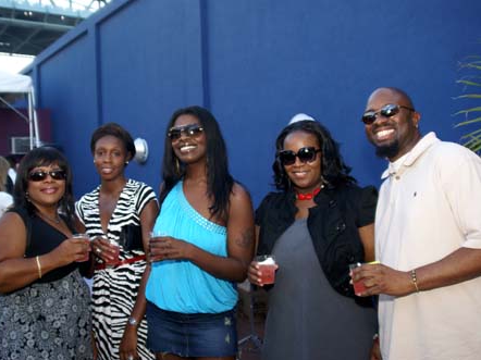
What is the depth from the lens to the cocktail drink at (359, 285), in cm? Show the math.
Edges: (375, 260), (357, 295)
True size across the view ≈ 12.1 cm
Apparent size = √((375 - 357)² + (295 - 260)²) = 39 px
Focal length ≈ 540 px
Distance = focal length · true size / apparent size = 540 · 12.1 / 39 = 167.5 cm
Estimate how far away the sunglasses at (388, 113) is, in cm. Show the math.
Edges: (363, 123), (413, 108)
True size across the view ≈ 18.2 cm
Apparent size = √((413 - 363)² + (123 - 108)²) = 52 px
Distance = focal length · true size / apparent size = 540 · 18.2 / 52 = 189.0 cm
